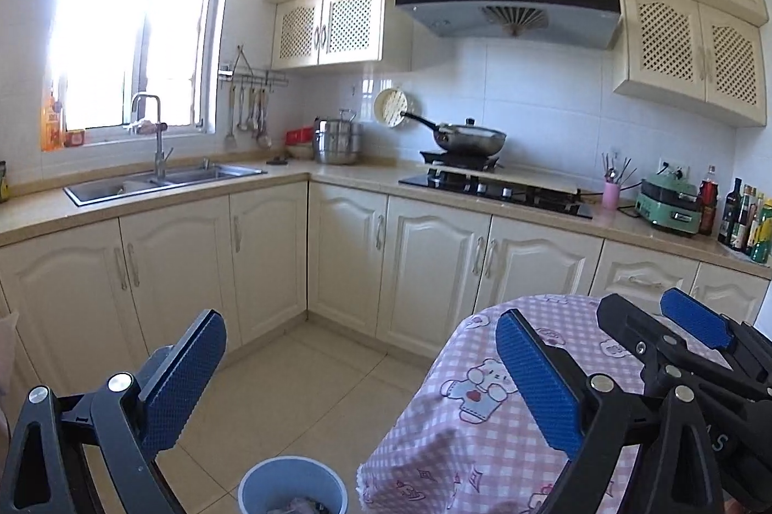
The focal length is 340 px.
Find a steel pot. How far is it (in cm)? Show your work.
Location: (337, 143)
Opposite edges: (314, 135), (361, 138)
Size in pixels = √((361 - 314)² + (138 - 135)²) = 47 px
Actual size ≈ 25.4 cm
Distance = focal length · actual size / size in pixels = 340 · 25.4 / 47 = 183.7 cm
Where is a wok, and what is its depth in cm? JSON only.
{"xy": [466, 137], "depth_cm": 129.6}
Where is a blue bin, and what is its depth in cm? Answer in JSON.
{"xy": [293, 503], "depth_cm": 65.5}
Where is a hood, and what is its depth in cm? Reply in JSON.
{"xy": [508, 14], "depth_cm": 111.1}
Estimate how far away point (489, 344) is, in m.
0.477
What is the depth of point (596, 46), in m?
1.134
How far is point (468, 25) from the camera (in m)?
1.350
